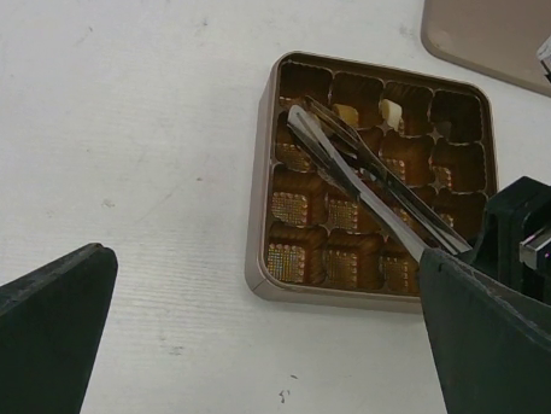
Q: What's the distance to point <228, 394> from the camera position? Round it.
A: 15 inches from the camera.
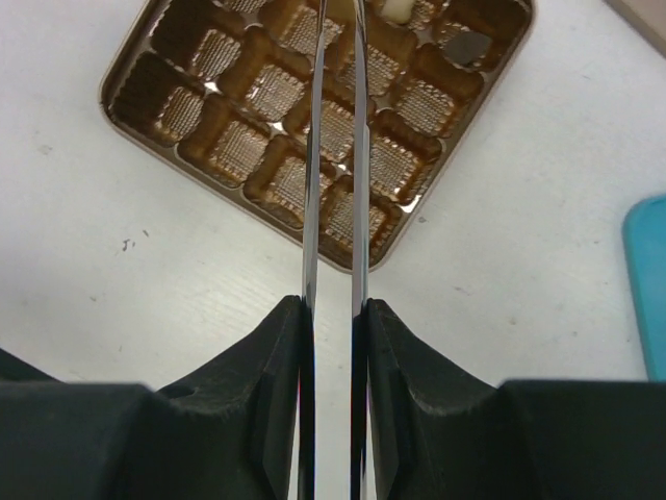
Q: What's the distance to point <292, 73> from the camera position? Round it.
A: 11 inches from the camera.
